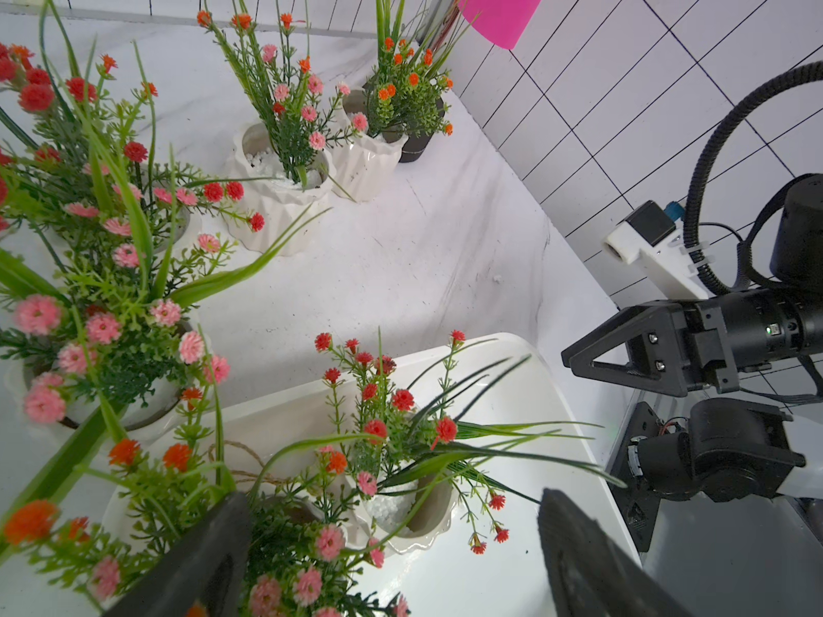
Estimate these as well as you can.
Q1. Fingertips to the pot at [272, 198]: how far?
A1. 241 millimeters

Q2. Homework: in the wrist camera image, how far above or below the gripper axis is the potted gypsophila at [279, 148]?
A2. Up by 71 millimeters

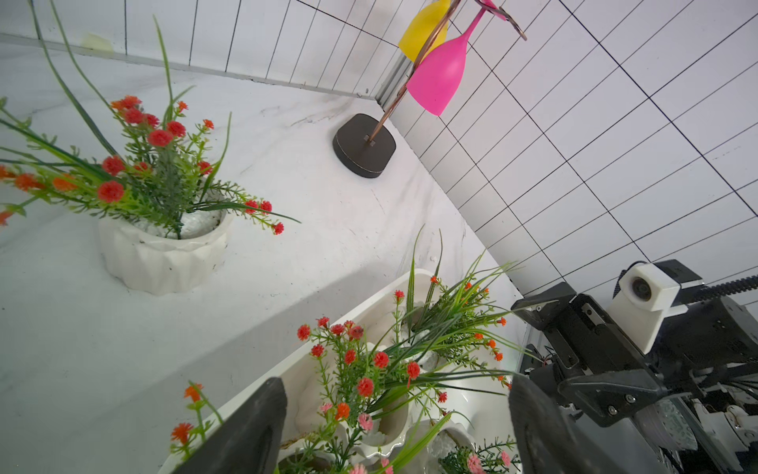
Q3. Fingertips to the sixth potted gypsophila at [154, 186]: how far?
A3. 181 millimeters

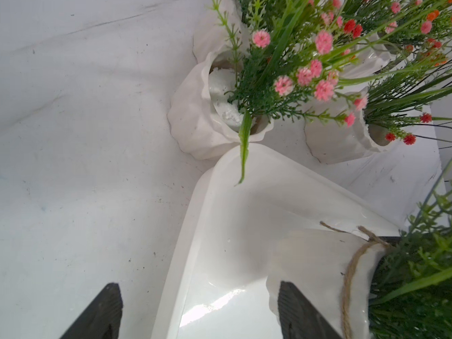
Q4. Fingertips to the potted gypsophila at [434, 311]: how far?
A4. 130 millimeters

